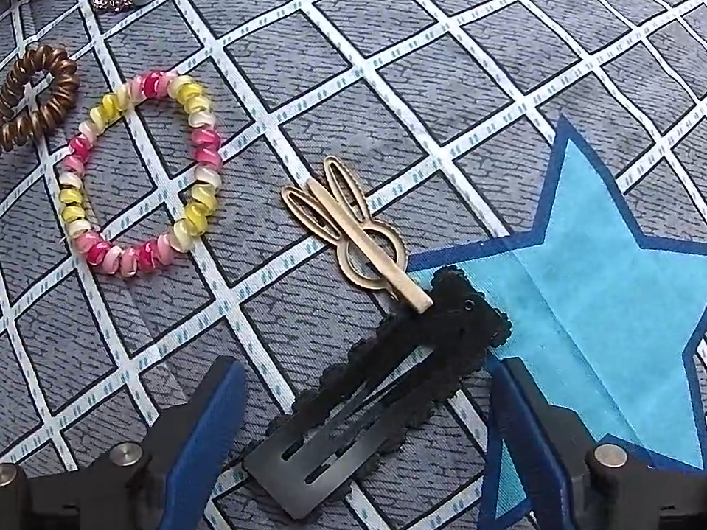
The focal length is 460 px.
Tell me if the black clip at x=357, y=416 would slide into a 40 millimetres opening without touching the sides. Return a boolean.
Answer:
true
